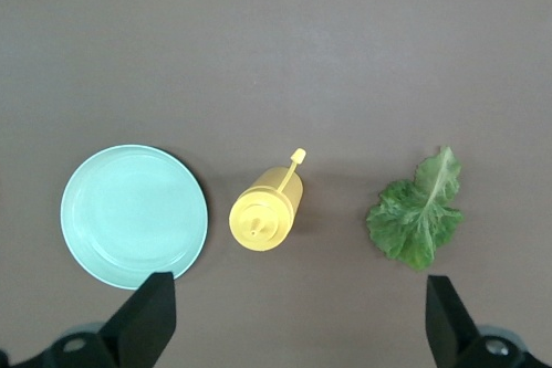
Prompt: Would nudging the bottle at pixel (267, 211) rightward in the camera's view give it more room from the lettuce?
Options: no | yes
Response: no

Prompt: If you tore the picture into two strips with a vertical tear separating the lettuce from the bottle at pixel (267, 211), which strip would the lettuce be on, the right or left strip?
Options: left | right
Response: right

